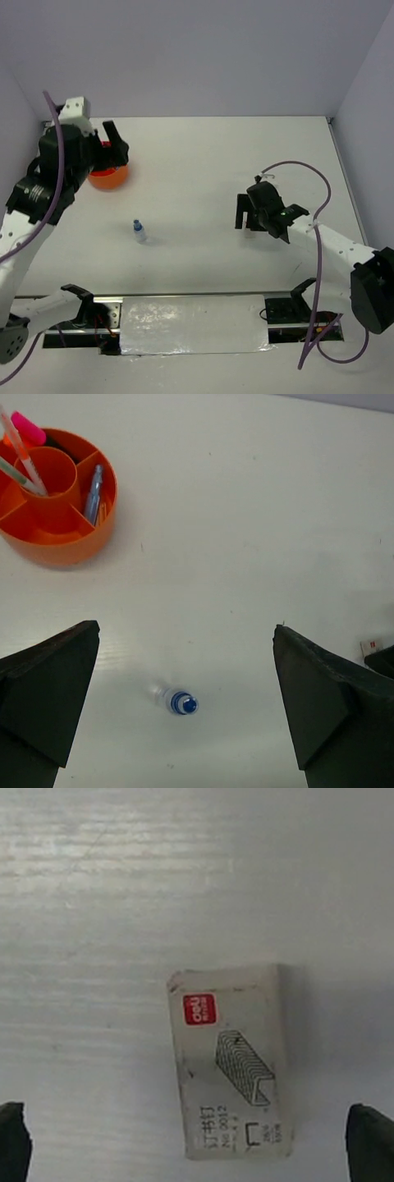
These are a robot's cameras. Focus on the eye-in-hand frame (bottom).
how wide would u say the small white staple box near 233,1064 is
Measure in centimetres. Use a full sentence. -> A grasp on the small white staple box near 233,1064 requires a jaw opening of about 3 centimetres.
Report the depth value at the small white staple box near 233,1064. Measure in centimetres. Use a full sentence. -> The range from the camera to the small white staple box near 233,1064 is 18 centimetres.
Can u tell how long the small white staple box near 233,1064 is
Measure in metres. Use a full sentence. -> Taking its longest dimension, the small white staple box near 233,1064 measures about 0.05 metres.
